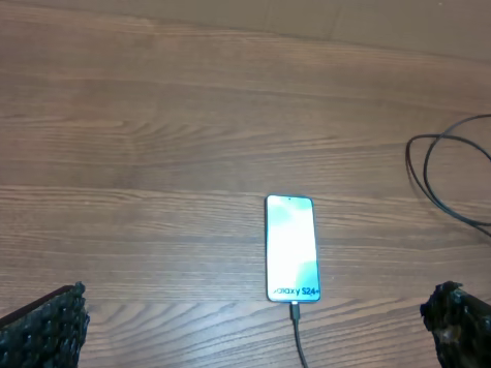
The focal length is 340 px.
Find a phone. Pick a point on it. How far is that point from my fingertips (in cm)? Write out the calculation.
Where the fingertips would meet: pixel (243, 305), depth ≈ 9.5 cm
Phone: pixel (292, 248), depth ≈ 49.2 cm
Forward = object depth − fingertip depth = 49.2 − 9.5 = 39.7 cm
Right of the fingertips ≈ 6.7 cm
Down from the fingertips ≈ 5.7 cm
Total distance = √(forward² + right² + down²) = √(39.7² + 6.7² + 5.7²) = 40.7 cm
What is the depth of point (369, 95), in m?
0.673
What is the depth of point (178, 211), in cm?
49.0
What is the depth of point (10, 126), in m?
0.500
